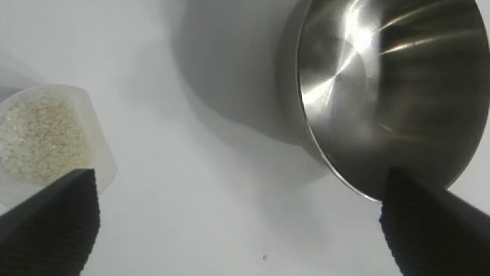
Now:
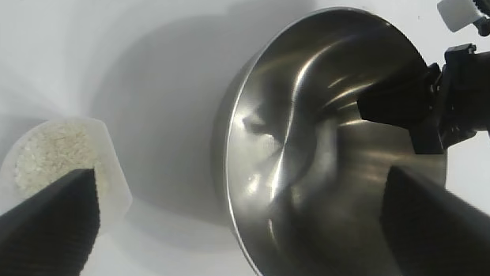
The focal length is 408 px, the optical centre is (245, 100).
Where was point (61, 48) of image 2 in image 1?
[42, 16]
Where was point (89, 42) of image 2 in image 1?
[71, 10]
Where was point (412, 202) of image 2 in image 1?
on the gripper
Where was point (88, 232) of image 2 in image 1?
on the gripper
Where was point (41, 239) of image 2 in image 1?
on the gripper
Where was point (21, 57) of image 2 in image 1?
[0, 25]
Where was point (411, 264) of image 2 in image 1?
on the gripper
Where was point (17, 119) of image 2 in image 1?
out of view
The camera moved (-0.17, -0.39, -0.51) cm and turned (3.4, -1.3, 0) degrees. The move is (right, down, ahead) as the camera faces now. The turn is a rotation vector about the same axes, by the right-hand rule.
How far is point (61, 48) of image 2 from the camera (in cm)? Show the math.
In image 1: (42, 16)
Lens distortion: small
Without the rotation = (42, 16) rotated by (-3.4, 1.3, 0) degrees = (55, 42)
Parallax in x = 55 - 61 = -6 px, too small to triangulate
Depth by eye: about 30.6 cm
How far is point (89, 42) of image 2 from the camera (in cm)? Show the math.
In image 1: (71, 10)
Lens distortion: small
Without the rotation = (71, 10) rotated by (-3.4, 1.3, 0) degrees = (84, 36)
Parallax in y = 36 - 42 = -6 px, too small to triangulate
Depth by eye: about 31.3 cm
